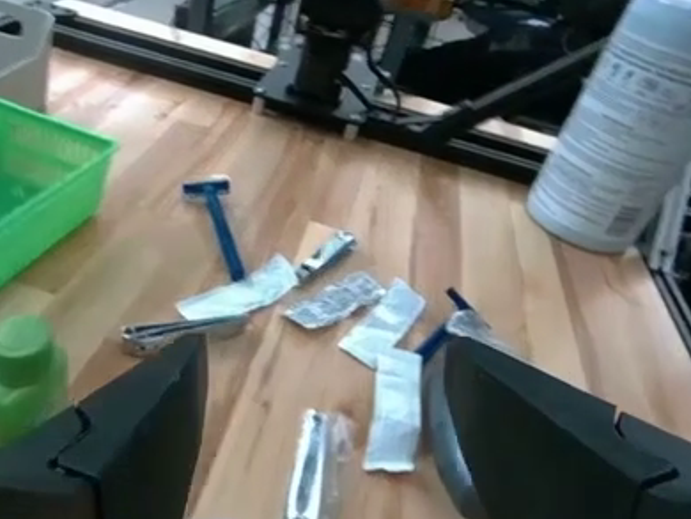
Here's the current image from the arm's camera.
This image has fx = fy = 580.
According to the camera on the gripper, do we move up or down to point at the green bottle near (27,378)?
a) up
b) down
b) down
How far ahead of your fingertips is the green bottle near (27,378), counting only the way the gripper faces?
a) 8.6 cm
b) 6.0 cm
a) 8.6 cm
What's the left-right separation from the fingertips to the green bottle near (27,378)?
a) 10.1 cm left
b) 10.1 cm right
a) 10.1 cm left
